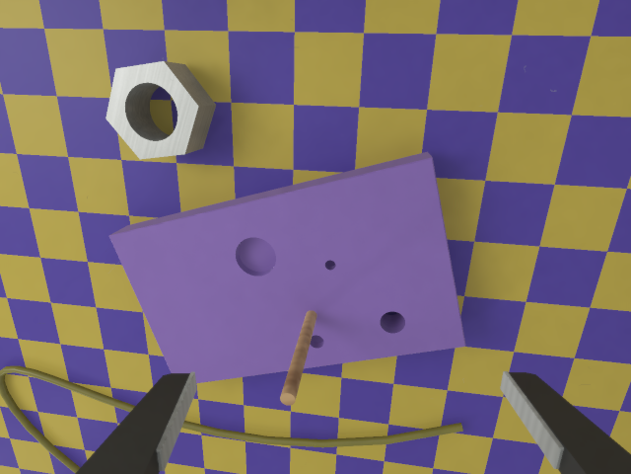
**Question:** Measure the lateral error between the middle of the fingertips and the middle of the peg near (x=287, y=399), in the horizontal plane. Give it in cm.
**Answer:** 4

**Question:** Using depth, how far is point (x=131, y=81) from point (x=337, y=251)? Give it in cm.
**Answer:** 12

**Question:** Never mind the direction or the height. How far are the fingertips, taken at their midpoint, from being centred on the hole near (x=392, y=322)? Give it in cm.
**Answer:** 4

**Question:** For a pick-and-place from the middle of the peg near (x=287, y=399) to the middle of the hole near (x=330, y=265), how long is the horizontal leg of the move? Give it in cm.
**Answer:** 3

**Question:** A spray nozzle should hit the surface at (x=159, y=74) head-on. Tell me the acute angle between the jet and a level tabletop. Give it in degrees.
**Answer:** 90

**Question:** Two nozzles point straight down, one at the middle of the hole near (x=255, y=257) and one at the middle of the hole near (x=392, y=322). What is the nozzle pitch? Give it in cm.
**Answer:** 7

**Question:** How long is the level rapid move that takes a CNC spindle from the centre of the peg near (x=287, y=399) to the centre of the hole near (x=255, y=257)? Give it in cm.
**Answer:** 4

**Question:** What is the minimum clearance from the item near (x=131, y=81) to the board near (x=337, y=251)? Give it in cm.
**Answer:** 3

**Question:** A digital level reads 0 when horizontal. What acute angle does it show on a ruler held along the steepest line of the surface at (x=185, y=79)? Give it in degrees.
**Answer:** 90

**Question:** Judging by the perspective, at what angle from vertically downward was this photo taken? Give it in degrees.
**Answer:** 22

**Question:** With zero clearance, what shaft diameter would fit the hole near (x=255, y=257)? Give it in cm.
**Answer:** 2

